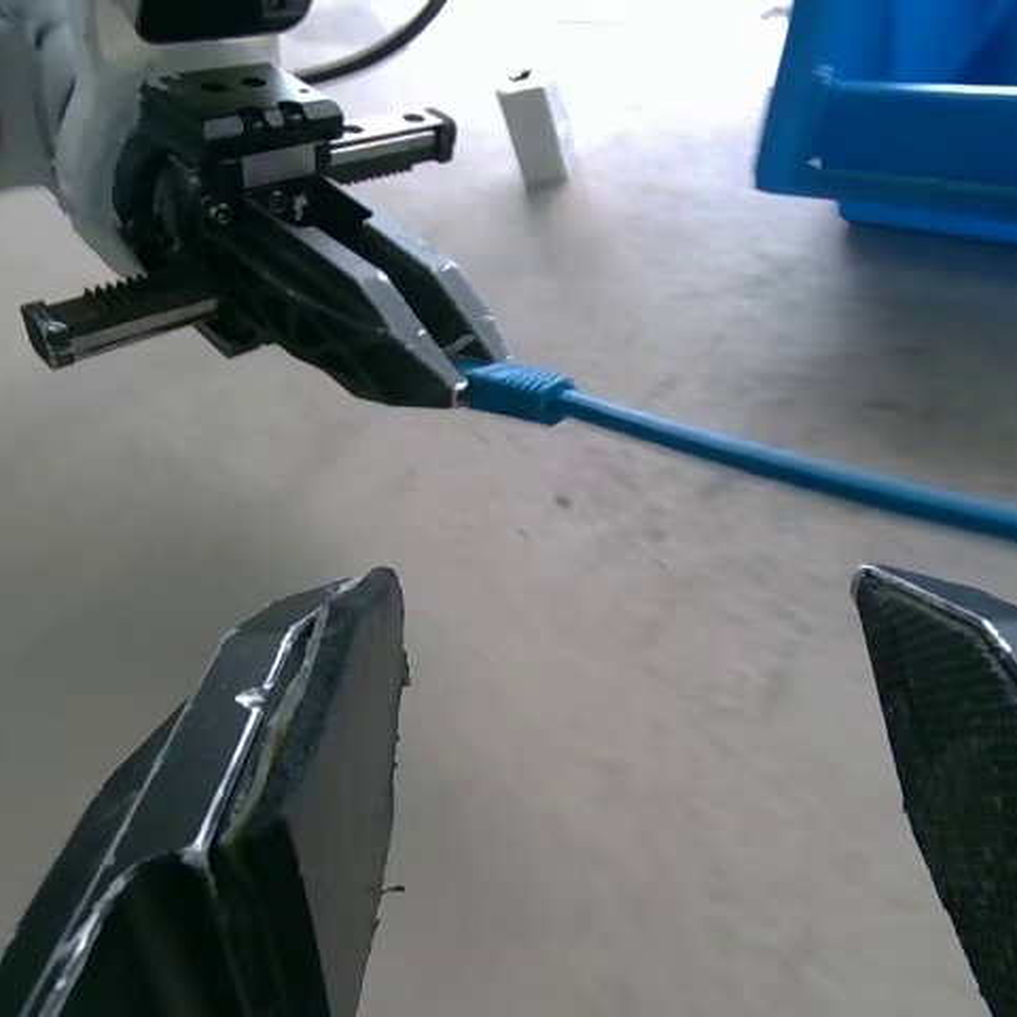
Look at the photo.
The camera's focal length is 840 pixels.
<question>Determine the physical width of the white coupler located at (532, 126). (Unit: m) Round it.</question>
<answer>about 0.02 meters</answer>
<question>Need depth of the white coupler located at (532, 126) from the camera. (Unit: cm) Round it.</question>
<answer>about 30 centimeters</answer>
